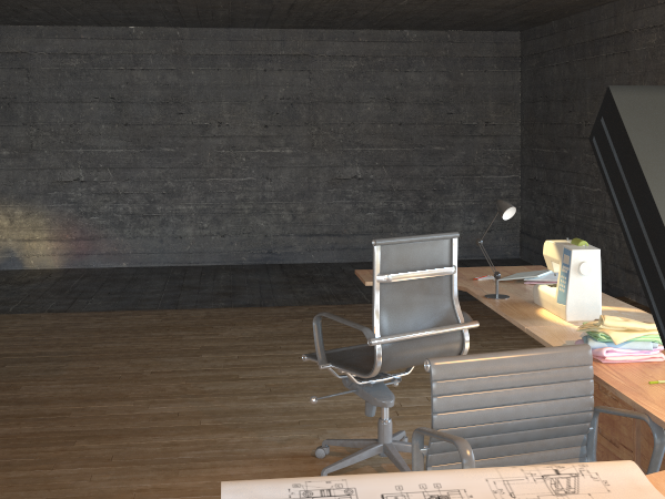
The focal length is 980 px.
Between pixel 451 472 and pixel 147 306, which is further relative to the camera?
pixel 147 306

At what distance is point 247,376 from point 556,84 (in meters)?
5.37

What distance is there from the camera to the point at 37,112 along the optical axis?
10.5m

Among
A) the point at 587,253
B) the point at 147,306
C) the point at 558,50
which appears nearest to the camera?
the point at 587,253

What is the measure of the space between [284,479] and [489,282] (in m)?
2.63

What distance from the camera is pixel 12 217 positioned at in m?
10.6

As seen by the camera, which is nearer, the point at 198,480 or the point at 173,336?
the point at 198,480

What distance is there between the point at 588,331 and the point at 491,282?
4.73 feet

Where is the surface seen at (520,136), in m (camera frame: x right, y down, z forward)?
(2.14, -1.28, 11.04)

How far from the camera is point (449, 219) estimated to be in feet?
36.4

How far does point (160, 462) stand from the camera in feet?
14.4

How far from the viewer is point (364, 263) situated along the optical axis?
10.9 meters

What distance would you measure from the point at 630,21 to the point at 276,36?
4.14 metres

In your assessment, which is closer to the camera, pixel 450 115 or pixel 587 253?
pixel 587 253

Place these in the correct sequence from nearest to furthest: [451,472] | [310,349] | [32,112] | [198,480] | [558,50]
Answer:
[451,472], [198,480], [310,349], [558,50], [32,112]

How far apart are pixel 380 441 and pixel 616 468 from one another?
2.21m

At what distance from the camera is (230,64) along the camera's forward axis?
10604mm

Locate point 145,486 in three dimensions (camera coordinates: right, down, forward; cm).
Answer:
(-75, 95, 411)

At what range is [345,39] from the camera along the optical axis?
10.7 metres

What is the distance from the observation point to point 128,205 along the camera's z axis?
421 inches

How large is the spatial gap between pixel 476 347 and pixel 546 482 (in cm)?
451

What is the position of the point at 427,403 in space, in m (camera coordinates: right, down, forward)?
(0.50, 0.80, 5.22)

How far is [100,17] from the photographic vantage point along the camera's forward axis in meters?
9.49
